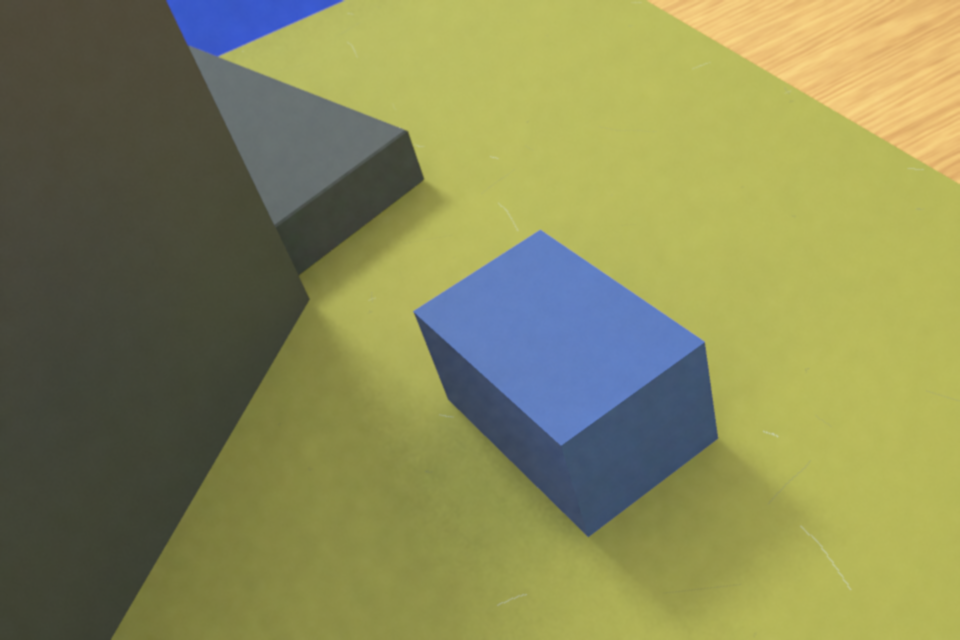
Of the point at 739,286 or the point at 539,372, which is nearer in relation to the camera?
the point at 539,372

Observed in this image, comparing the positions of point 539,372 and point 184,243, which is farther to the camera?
point 184,243

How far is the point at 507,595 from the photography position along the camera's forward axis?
275 mm

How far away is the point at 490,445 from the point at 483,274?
0.052m

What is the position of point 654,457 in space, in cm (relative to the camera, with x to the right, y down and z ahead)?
(4.8, 3.7, 28.2)

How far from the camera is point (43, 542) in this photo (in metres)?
0.272

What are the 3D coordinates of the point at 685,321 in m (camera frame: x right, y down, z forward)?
(0.066, 0.000, 0.332)

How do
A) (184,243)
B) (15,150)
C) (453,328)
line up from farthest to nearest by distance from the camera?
1. (184,243)
2. (453,328)
3. (15,150)

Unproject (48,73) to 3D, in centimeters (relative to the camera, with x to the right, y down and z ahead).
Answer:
(-11.1, -6.4, 26.7)

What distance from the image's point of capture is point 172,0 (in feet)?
2.685

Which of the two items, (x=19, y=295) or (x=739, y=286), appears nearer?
(x=19, y=295)

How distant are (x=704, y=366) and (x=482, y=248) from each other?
0.431 ft

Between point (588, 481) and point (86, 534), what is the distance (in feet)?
0.456

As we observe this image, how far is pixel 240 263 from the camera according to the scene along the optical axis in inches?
13.67

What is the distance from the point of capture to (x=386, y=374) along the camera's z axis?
34.9 cm

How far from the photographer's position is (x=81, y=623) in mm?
285

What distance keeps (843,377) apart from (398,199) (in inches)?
7.70

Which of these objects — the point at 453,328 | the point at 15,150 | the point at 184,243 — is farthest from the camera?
the point at 184,243

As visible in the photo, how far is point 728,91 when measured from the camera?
0.421m

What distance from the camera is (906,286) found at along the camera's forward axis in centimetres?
32.0

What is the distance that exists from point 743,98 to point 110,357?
263 millimetres

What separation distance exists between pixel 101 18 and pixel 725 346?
0.205 meters

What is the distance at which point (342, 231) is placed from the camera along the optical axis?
16.02 inches
